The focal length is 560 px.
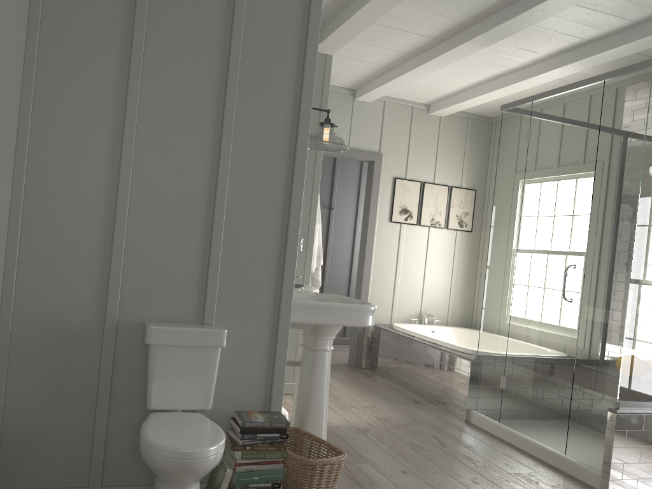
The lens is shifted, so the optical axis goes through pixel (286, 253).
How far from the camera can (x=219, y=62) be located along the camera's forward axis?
2392 millimetres

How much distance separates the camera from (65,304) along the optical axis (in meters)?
2.24

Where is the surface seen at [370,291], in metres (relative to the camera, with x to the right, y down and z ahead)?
(0.86, 0.39, 5.75)

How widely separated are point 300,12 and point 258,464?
1.96 meters

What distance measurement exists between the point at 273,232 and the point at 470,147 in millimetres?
4230

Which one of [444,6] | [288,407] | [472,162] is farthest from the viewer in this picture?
[472,162]

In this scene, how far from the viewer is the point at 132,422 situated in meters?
2.34

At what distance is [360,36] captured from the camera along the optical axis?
13.9 feet

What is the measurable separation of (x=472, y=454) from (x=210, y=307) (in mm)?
2048

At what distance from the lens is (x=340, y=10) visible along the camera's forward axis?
3.81 metres

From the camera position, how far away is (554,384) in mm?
3463

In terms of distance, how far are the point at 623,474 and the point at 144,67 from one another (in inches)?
124

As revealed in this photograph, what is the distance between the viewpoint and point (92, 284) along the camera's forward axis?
7.44 feet

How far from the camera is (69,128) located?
7.28 feet

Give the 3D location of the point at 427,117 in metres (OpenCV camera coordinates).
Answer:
(1.47, -1.42, 5.88)

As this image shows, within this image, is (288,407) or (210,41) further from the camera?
(288,407)

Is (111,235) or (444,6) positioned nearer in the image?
(111,235)

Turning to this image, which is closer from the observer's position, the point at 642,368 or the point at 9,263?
the point at 9,263

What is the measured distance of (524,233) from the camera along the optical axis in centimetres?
383

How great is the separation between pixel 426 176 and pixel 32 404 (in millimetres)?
4658

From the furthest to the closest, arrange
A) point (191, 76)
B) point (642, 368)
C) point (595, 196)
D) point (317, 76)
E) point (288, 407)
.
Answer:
point (317, 76) > point (288, 407) > point (595, 196) > point (642, 368) > point (191, 76)

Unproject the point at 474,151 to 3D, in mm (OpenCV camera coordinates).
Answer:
(2031, -1095, 6073)

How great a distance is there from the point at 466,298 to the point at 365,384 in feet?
5.86
